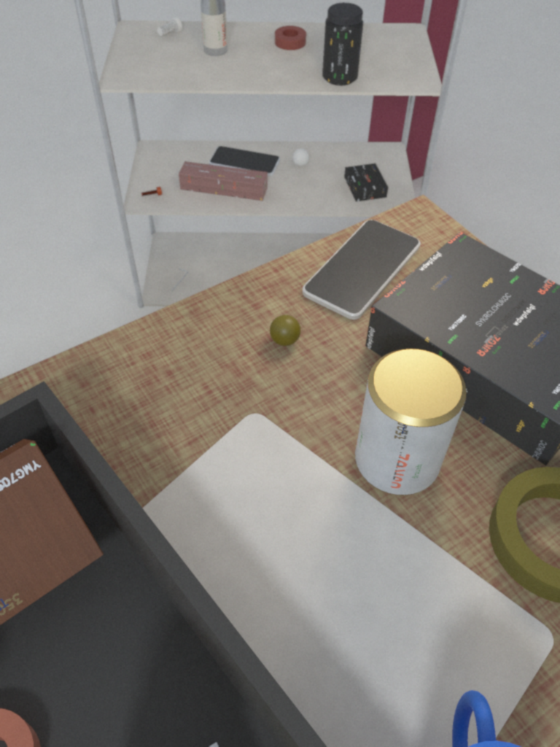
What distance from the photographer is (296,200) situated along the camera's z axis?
1522mm

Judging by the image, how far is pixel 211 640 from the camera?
1.525 feet

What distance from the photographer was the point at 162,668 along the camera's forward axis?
0.498 metres

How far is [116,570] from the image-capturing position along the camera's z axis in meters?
0.543

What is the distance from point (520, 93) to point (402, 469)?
85.75 inches

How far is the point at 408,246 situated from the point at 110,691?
532mm

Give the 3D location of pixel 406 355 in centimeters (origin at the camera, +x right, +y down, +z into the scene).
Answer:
(9.8, -1.4, 54.3)

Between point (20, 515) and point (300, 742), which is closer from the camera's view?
point (300, 742)

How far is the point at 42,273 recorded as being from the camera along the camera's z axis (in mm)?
1777

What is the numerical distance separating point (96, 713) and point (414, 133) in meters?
1.739

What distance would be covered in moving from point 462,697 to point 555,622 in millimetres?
136

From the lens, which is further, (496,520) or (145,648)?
(496,520)

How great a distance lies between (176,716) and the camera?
47.8 cm

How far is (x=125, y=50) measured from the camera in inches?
53.60

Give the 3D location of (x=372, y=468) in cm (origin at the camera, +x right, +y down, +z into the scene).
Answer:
(7.6, 7.8, 57.4)

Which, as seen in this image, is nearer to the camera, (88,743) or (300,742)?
(300,742)

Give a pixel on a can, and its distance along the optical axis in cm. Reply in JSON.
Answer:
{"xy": [408, 420], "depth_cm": 50.7}

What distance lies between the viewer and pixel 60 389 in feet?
2.151

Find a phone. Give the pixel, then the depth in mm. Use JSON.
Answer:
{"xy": [361, 269], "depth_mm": 751}
